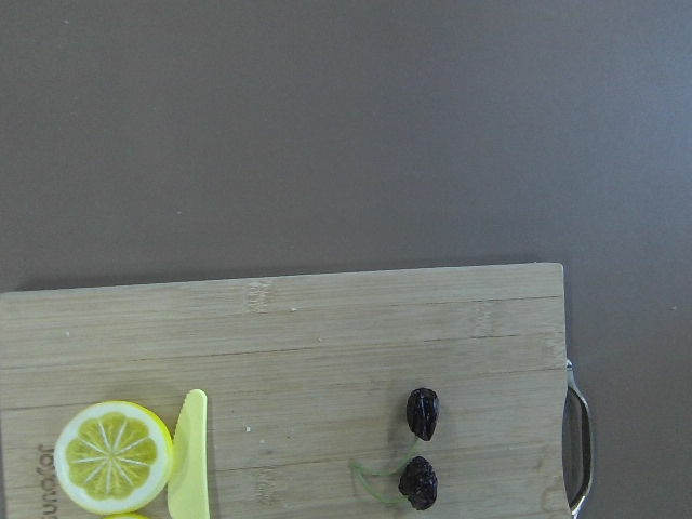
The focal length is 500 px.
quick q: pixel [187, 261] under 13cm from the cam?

no

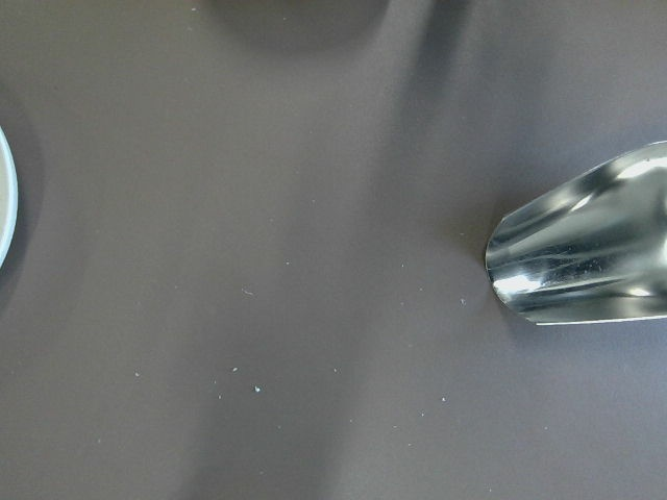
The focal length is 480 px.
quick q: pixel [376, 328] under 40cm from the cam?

yes

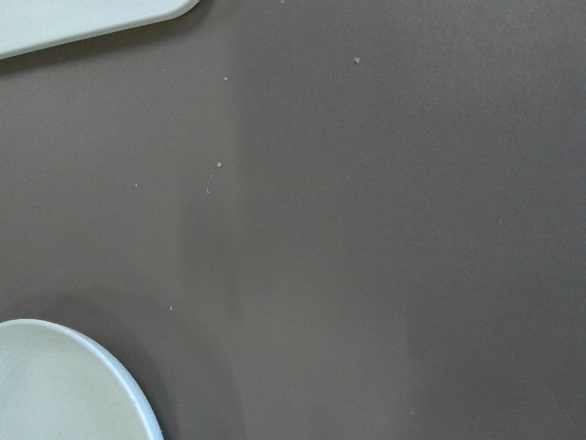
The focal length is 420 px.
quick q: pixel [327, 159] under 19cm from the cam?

no

